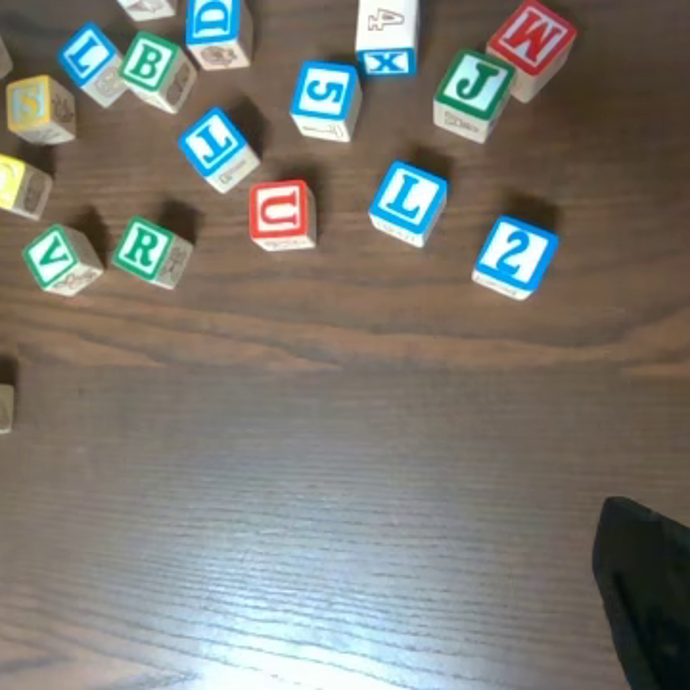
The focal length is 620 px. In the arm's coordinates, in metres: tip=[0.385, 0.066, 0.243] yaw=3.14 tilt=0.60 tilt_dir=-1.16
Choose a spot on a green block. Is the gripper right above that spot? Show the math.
Green block: at (474, 89)
Where the gripper would land: (381, 459)
Offset right in the picture ≈ 0.052 m
Offset up in the picture ≈ 0.183 m
Picture right, in the arm's axes = (cos(yaw), sin(yaw)) = (cos(3.14), sin(3.14)) = (-1.000, 0.002)
Picture up, in the arm's axes = (-sin(yaw), cos(yaw)) = (-0.002, -1.000)
Move = offset right × picture right + offset up × picture up = 0.052 × (-1.000, 0.002) + 0.183 × (-0.002, -1.000) = (-0.052, -0.183) m
Target = tip + move = (0.385, 0.066) + (-0.052, -0.183) = (0.333, -0.117) m
Distance to move = √((-0.052)² + (-0.183)²) = 0.190 m
Lined up (within 0.02 m)? 0.190 ≥ 0.02, so no
